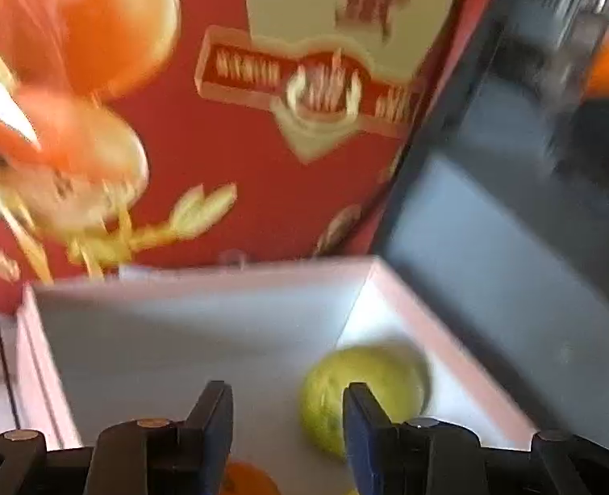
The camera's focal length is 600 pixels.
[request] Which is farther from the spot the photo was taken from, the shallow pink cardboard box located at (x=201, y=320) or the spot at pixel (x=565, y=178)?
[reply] spot at pixel (x=565, y=178)
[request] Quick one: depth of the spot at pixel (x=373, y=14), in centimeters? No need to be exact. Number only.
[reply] 26
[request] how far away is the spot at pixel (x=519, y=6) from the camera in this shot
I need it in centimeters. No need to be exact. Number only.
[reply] 35
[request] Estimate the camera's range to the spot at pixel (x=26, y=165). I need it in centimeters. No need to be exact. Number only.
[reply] 25
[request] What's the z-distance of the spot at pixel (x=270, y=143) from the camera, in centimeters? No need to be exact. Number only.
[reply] 27
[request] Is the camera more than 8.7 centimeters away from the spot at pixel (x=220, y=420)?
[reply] Yep.
